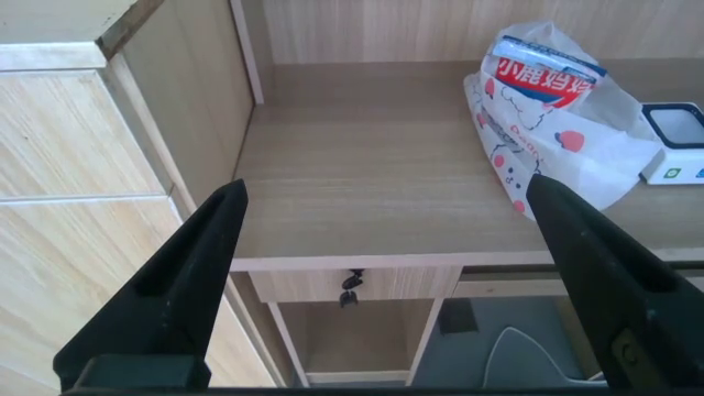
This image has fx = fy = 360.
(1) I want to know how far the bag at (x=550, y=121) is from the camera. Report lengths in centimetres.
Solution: Around 37.7 centimetres.
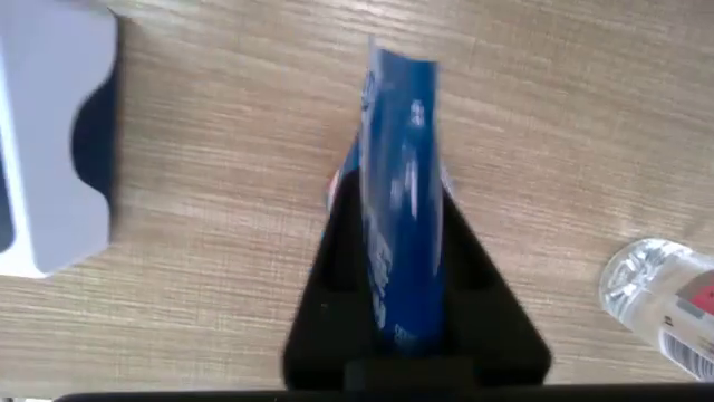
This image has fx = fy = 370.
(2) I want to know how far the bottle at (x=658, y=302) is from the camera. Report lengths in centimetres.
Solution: Around 19.0 centimetres.
